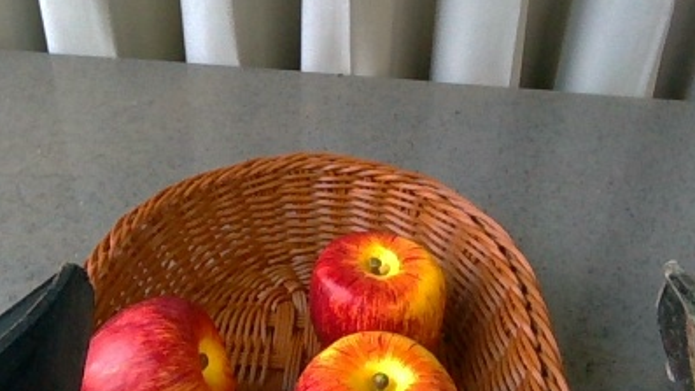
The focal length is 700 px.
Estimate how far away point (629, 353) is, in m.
0.40
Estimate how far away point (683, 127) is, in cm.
62.7
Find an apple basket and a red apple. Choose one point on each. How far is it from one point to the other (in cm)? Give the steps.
Apple basket: pixel (230, 239), depth ≈ 43.4 cm
Red apple: pixel (379, 281), depth ≈ 33.3 cm
Offset across the image ≈ 8.2 cm
Depth offset = 43.4 - 33.3 = 10.1 cm
Distance = √(offset across the image² + depth offset²) = √(8.2² + 10.1²) = 13.0 cm
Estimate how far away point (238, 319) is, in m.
0.40
